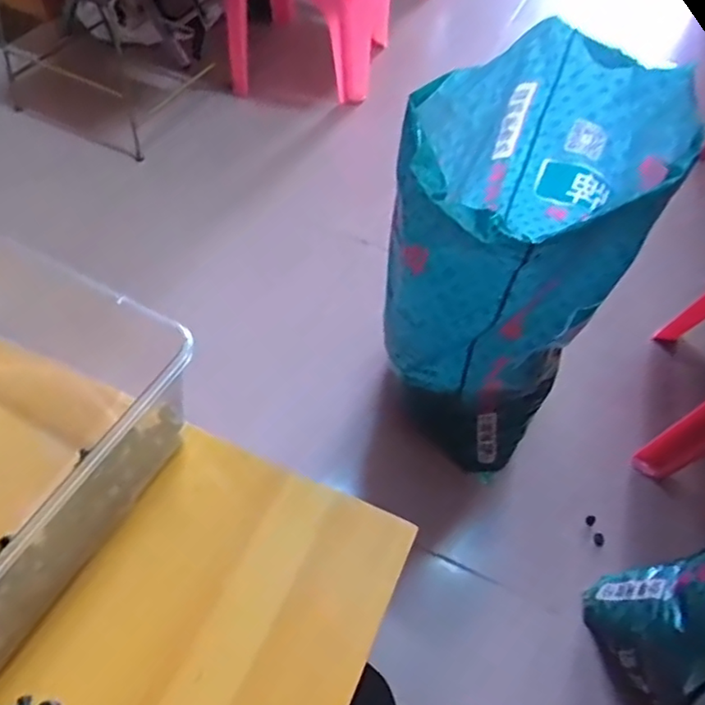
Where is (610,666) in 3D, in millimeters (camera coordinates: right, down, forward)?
(376, 457, 883)

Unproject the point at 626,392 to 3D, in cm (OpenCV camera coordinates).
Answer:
(60.2, 8.9, 133.4)

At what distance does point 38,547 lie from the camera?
0.47 m

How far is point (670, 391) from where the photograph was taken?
1313 millimetres

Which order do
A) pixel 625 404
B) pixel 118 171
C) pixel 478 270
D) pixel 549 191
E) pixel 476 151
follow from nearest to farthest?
pixel 478 270 → pixel 476 151 → pixel 549 191 → pixel 625 404 → pixel 118 171

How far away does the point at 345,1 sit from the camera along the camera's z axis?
1.45 metres

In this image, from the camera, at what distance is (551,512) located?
4.369ft

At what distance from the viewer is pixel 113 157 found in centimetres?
150.2

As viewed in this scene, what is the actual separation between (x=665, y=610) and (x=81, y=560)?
0.73 meters

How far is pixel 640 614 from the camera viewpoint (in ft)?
2.74

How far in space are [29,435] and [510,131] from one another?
704mm

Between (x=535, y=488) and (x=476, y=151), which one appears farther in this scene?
(x=535, y=488)

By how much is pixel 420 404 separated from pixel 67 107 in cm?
116.7

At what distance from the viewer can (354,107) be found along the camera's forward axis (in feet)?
5.58

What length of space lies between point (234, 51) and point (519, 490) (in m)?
1.32

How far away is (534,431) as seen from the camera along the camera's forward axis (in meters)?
1.41

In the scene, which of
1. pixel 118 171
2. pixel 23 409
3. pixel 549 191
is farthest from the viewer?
pixel 118 171

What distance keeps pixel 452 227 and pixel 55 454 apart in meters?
0.44

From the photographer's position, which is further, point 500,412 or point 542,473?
point 542,473

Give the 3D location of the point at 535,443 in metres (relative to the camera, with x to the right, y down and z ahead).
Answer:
(0.425, 0.212, 1.409)

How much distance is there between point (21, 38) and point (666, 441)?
6.541 feet

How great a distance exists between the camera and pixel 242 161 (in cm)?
144.4

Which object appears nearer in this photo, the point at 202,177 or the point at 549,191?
the point at 549,191
